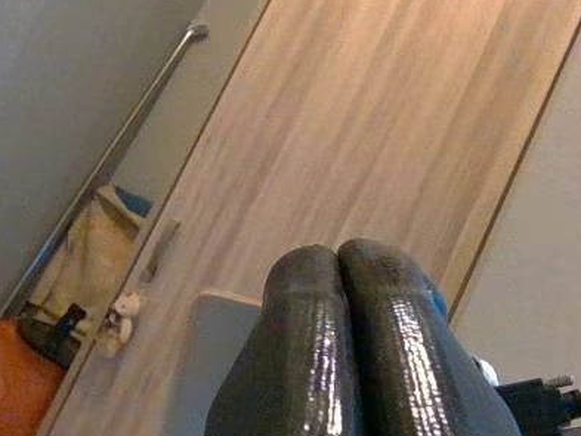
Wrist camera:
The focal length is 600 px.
The range from the camera to the spot at pixel [275, 216] is 90.4 cm.
The straight-line distance between the spot at pixel [195, 318] and the spot at pixel [537, 206] is 74.7 cm.
The distance from the camera to the spot at pixel [195, 318] is 14.4 cm.
